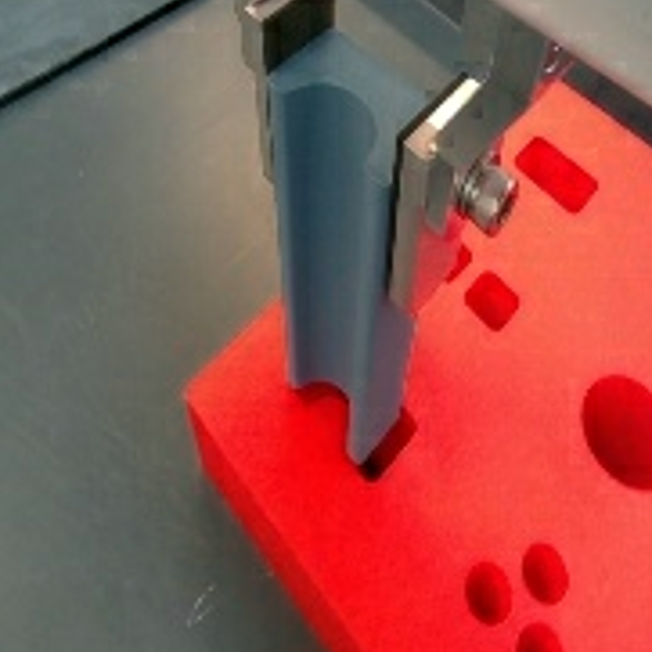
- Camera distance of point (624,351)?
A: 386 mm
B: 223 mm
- B
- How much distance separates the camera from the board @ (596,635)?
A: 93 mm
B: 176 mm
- B
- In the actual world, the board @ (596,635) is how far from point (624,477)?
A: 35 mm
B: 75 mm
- B
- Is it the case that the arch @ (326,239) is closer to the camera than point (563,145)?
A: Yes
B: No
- A
